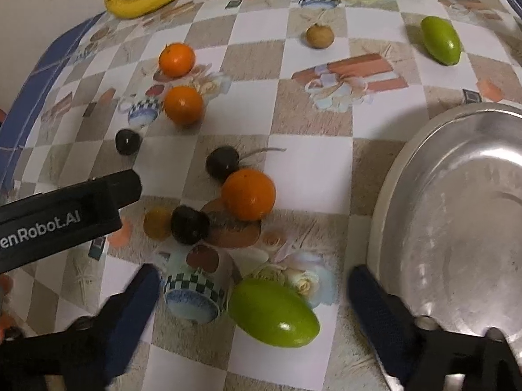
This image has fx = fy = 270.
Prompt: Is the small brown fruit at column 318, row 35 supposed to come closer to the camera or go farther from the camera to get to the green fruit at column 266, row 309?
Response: Closer.

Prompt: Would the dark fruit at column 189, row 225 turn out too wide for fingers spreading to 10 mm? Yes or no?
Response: Yes.

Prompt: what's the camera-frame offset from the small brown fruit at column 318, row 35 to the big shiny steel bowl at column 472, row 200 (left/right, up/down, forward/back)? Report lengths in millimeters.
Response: Right by 99 mm / down by 155 mm / back by 69 mm.

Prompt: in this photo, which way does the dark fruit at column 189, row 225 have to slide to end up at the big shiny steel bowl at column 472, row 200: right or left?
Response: Right.

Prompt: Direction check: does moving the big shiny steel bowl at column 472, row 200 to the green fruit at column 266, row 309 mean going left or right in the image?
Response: Left.

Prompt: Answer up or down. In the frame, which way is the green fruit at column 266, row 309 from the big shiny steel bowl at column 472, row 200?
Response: Down.

